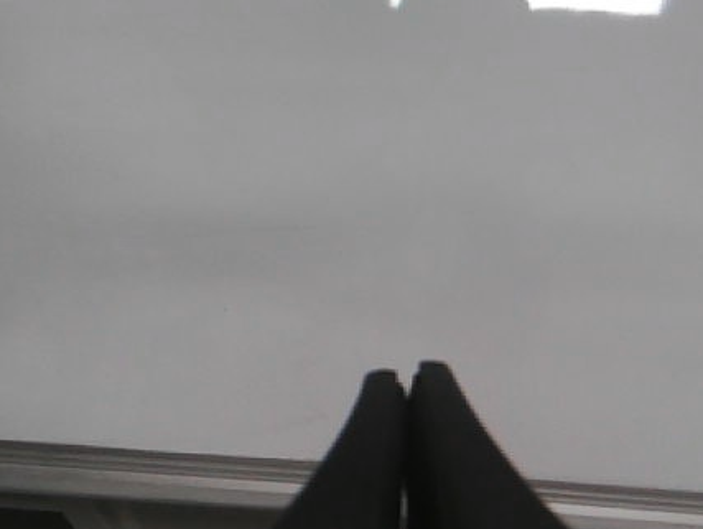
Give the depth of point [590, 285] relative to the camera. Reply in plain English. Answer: The z-distance from the camera to point [590, 285] is 26.3 cm.
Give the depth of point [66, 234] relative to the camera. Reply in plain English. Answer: The z-distance from the camera to point [66, 234] is 28.8 cm.
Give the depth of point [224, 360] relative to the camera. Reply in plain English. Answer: The z-distance from the camera to point [224, 360] is 29.5 cm.
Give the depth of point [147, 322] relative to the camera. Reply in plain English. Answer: The z-distance from the camera to point [147, 322] is 29.5 cm.
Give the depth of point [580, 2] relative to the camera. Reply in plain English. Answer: The z-distance from the camera to point [580, 2] is 23.0 cm.
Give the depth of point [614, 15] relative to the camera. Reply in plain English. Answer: The z-distance from the camera to point [614, 15] is 23.0 cm.
